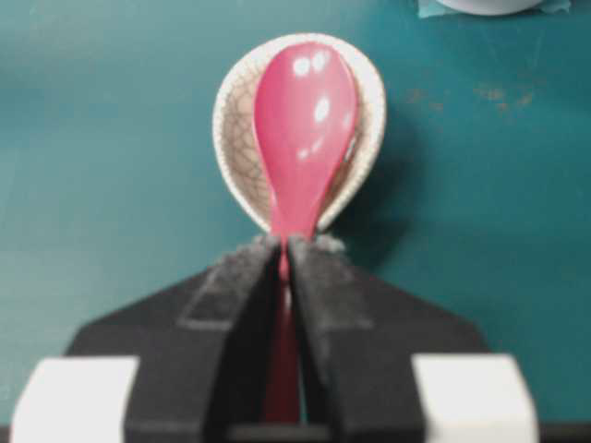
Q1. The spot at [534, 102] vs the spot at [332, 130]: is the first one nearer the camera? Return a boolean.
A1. false

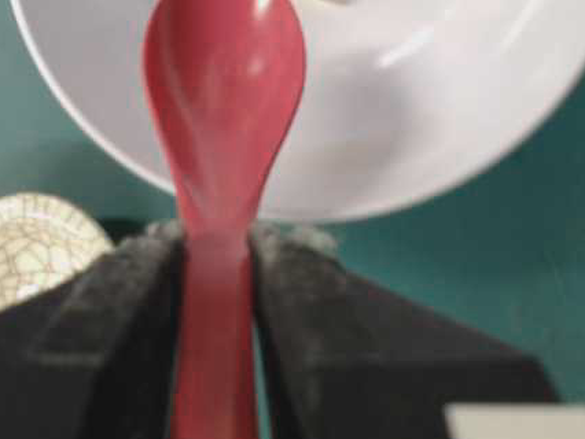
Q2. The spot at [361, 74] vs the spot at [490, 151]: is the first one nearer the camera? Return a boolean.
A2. false

